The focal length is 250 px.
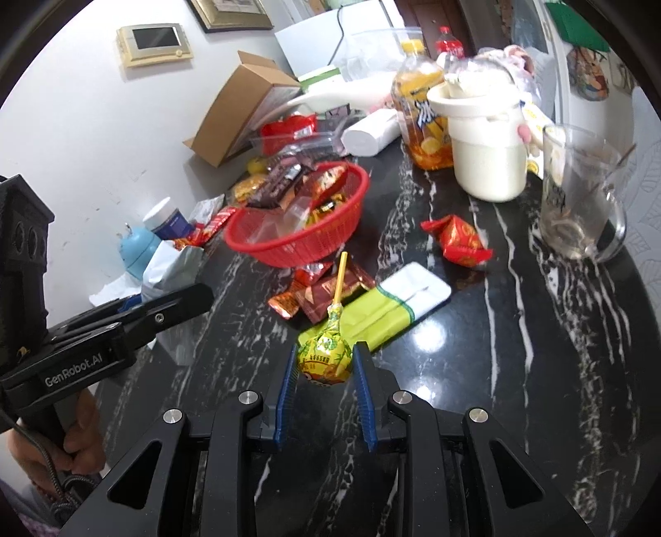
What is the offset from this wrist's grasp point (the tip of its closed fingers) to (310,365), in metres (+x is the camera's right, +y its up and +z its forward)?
(-0.008, -0.002, -0.016)

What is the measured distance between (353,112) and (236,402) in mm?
689

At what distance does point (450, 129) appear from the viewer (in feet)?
0.702

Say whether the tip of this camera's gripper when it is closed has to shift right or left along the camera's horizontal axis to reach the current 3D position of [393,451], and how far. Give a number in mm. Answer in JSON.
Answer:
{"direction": "right", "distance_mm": 20}

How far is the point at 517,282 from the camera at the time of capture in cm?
17.3

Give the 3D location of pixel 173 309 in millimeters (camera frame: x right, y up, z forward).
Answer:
(-80, -14, 117)

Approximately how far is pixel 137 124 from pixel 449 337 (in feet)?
2.200

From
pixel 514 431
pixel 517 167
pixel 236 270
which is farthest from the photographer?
pixel 236 270

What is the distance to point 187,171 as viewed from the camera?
0.519m

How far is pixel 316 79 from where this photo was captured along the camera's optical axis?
56.0 centimetres

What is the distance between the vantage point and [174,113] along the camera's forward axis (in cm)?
45.0

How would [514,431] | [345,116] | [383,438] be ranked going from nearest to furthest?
[383,438]
[514,431]
[345,116]

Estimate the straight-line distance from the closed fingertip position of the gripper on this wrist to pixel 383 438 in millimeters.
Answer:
69

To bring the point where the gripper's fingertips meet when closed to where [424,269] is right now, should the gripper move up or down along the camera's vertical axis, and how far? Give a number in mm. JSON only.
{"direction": "up", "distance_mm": 48}

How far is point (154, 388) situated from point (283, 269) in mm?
224

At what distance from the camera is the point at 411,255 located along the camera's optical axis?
9.40 inches

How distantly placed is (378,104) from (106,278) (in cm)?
67.2

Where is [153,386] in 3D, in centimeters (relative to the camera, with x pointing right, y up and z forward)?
(-21.4, -12.9, 24.5)

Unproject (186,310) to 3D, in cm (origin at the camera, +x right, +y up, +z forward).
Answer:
(-7.7, -1.6, 12.6)

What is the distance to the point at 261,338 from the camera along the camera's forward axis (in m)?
0.238

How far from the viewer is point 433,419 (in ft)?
0.208

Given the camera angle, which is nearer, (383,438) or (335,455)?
(383,438)

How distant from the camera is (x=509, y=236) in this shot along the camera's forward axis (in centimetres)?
20.6

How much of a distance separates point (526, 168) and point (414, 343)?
237mm

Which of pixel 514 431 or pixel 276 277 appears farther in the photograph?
pixel 276 277

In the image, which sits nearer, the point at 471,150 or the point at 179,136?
the point at 471,150

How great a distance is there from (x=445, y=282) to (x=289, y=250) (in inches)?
5.70
